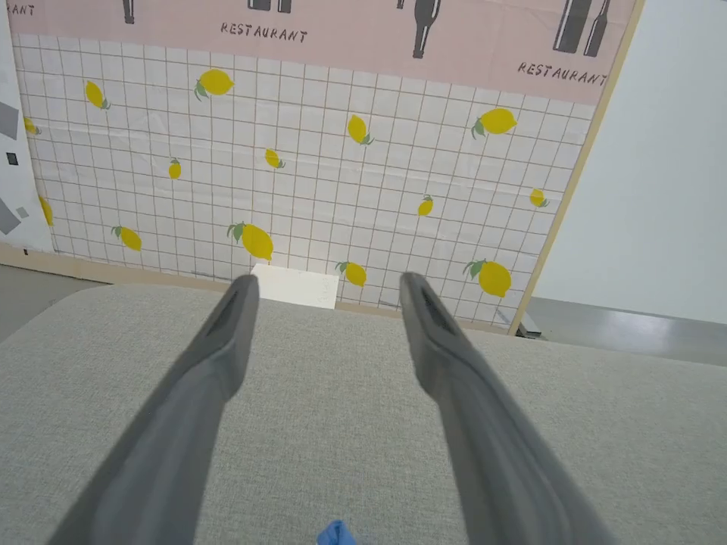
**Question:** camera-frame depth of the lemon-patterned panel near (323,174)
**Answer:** approx. 0.830 m

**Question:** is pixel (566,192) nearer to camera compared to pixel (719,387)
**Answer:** no

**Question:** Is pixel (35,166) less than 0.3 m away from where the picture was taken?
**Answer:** no

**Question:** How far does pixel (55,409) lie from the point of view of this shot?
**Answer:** approx. 0.244 m

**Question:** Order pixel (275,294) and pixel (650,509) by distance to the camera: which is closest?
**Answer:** pixel (650,509)

